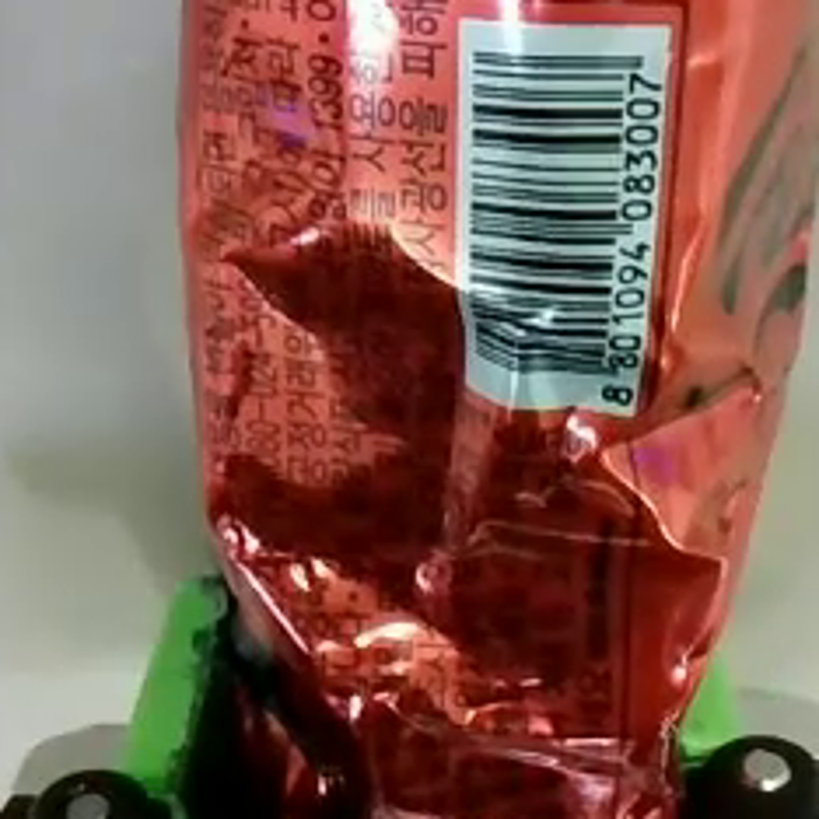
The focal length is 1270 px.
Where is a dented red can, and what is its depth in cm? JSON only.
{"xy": [502, 281], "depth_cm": 9.1}
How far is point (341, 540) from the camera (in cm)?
10.5
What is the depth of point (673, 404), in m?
0.10
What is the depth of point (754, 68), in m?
0.09
